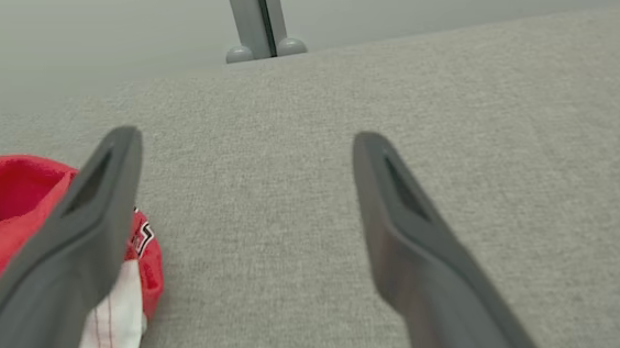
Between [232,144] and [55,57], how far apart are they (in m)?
0.54

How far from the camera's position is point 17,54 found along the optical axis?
724 millimetres

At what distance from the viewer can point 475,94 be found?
0.32 m

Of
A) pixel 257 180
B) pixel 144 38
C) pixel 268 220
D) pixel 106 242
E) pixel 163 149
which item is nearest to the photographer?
pixel 106 242

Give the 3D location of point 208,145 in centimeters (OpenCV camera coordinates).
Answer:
(-6.1, -1.7, 32.0)

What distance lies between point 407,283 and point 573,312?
0.496 feet

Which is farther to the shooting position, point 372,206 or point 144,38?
point 144,38

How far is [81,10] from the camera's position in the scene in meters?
0.68

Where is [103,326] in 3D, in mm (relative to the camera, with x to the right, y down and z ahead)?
(-77, 57, 200)

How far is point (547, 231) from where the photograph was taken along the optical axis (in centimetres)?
23.7

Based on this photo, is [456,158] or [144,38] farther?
[144,38]

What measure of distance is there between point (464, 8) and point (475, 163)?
45.6cm

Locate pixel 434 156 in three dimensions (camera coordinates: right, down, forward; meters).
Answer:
(0.063, -0.010, 0.282)

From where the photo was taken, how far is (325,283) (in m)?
0.23

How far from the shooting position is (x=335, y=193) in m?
0.27

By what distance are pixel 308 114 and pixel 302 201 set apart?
0.264 ft

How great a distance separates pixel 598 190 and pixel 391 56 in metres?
0.18

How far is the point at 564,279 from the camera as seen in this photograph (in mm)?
219

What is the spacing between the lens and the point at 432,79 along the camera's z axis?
347mm

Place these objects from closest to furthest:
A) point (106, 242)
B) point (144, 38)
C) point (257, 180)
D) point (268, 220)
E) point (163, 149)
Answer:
point (106, 242)
point (268, 220)
point (257, 180)
point (163, 149)
point (144, 38)

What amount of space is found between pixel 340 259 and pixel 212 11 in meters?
0.53

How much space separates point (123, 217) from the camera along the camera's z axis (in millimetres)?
90

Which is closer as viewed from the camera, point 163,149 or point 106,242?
point 106,242
